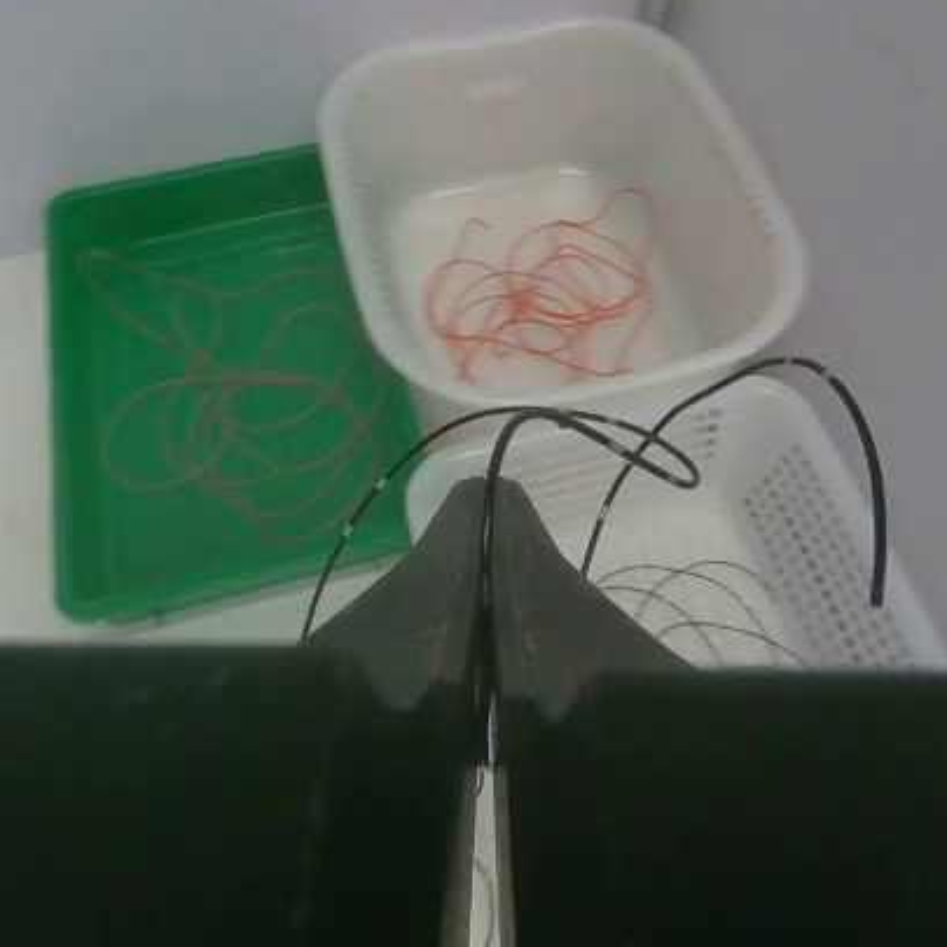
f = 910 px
Edge to edge, the perforated white basket located at column 517, row 129 spans 0.30 m.
The camera is separated from the green tray by 0.72 m.
The perforated white basket located at column 517, row 129 is at a depth of 0.80 m.
